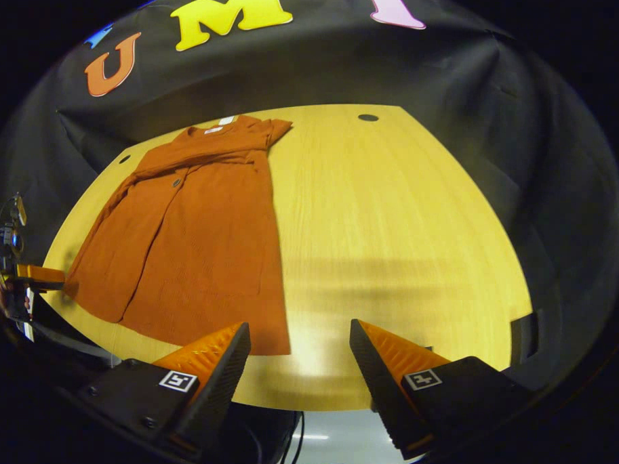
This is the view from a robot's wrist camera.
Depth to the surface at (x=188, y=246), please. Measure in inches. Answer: 10.7 in
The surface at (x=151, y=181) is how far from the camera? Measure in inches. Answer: 16.0 in
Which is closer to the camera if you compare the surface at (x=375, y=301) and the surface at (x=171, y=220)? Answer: the surface at (x=375, y=301)
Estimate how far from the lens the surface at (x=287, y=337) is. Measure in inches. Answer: 7.4 in
